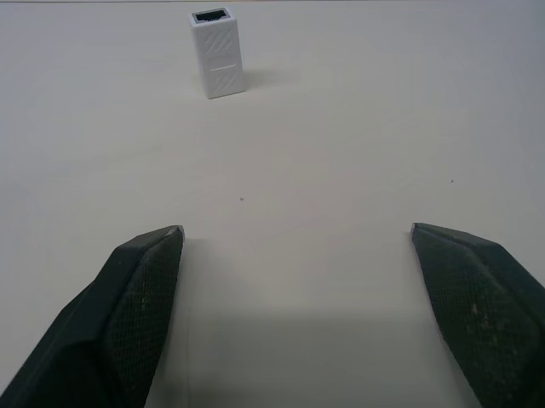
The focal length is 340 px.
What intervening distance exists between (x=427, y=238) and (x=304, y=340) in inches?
1.66

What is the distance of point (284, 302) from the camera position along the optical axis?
93 mm

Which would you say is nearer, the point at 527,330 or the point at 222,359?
the point at 527,330

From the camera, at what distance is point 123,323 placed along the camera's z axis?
6.3 cm

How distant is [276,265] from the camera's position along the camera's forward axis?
10.0 cm

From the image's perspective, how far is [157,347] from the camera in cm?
7.6

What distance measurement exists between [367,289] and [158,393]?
61mm

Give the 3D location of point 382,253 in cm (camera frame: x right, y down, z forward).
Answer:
(3.4, 1.5, 10.2)

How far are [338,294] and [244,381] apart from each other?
0.112 ft

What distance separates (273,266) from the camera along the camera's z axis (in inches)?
3.95

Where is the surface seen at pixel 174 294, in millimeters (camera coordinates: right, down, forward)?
(-26, 23, 88)

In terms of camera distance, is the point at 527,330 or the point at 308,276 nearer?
the point at 527,330

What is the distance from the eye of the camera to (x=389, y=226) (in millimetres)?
107

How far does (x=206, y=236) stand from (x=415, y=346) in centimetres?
6.7

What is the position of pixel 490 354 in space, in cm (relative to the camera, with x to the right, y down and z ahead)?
(4.3, 2.9, 6.5)

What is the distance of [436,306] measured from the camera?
83 millimetres

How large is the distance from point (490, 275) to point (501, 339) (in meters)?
0.012

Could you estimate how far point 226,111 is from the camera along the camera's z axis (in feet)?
0.516

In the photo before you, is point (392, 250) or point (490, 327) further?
point (392, 250)

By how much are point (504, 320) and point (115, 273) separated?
7.5cm

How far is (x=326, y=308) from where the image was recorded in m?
0.093
